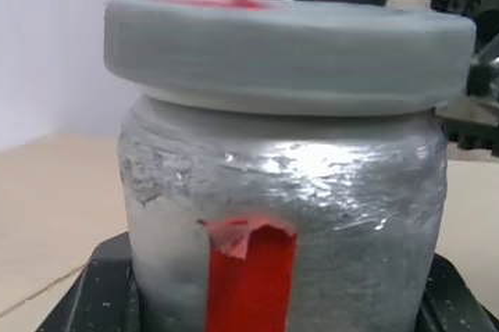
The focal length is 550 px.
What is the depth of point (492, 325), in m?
0.068
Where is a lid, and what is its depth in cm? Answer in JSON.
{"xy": [287, 47], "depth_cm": 5.4}
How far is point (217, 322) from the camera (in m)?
0.062
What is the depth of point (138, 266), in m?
0.072
